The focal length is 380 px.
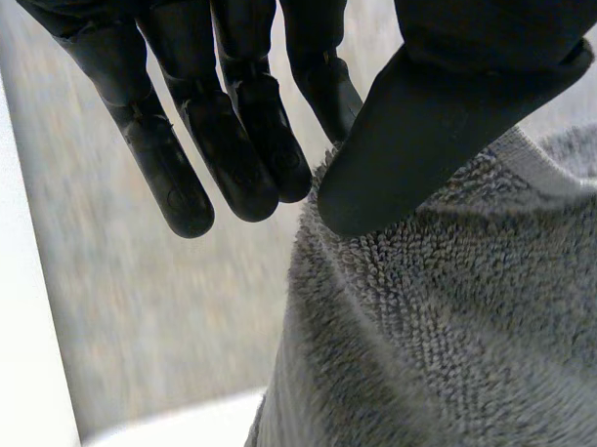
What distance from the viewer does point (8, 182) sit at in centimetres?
58.2

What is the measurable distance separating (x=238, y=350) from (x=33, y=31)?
2.094ft

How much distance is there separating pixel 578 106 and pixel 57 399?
43.03 inches

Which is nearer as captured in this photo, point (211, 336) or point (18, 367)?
point (18, 367)

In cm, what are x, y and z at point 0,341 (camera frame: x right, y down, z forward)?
(-38.9, 15.4, 49.6)

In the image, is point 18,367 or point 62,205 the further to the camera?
point 62,205

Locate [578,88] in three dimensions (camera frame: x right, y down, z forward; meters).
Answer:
(0.571, -0.276, 0.774)

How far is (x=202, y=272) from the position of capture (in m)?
0.673

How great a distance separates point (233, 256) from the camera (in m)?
0.680

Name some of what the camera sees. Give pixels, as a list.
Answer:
- towel (453, 319)

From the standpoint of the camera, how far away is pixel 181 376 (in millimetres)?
666

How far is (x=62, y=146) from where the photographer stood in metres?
0.639

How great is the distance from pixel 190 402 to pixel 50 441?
206 millimetres

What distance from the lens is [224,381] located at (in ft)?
2.220

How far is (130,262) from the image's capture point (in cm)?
65.6

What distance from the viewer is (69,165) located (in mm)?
642

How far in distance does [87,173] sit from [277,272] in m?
0.366
